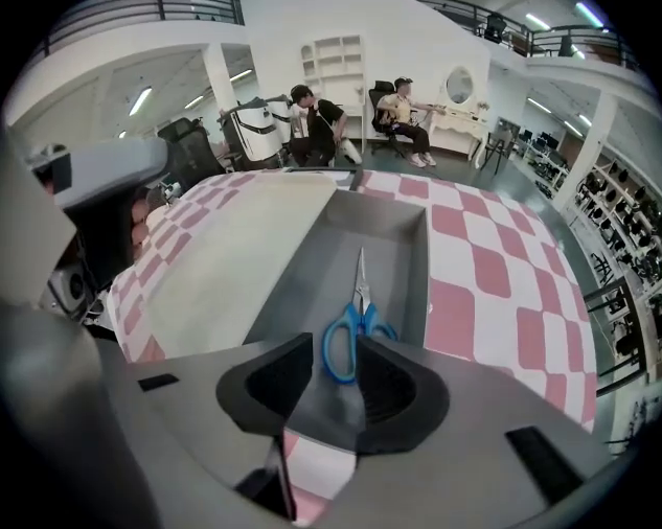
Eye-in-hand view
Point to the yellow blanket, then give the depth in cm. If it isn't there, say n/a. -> n/a
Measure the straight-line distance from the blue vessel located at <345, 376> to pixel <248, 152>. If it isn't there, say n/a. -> n/a
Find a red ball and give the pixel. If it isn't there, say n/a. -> n/a
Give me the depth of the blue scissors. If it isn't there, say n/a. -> 17 cm
